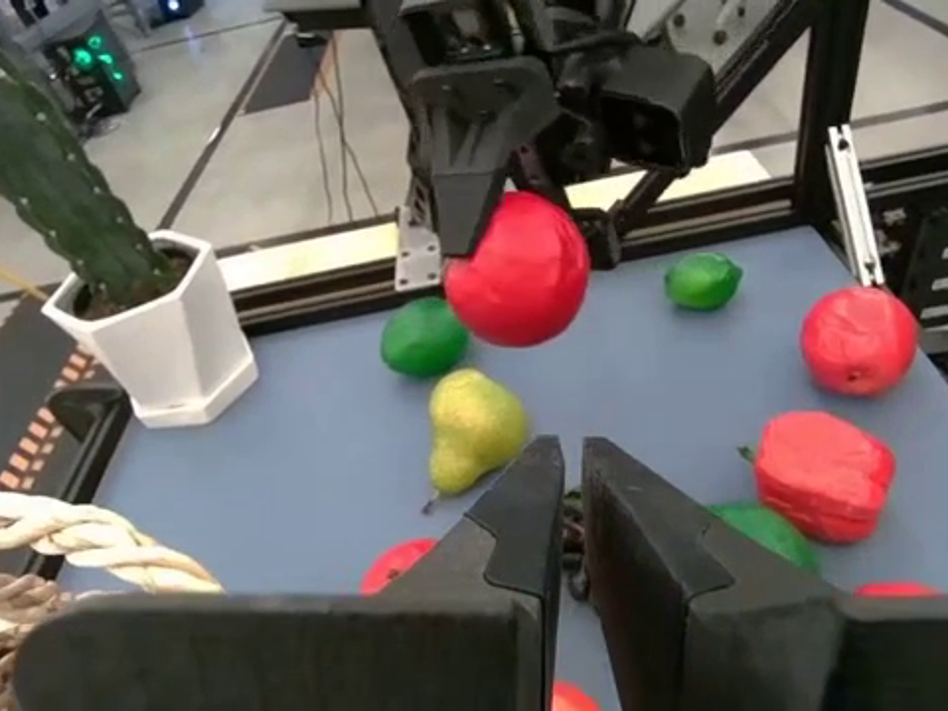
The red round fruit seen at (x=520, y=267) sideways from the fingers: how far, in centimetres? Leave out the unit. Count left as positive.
0.7
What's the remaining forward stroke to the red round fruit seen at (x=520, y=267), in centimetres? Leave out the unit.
16.0
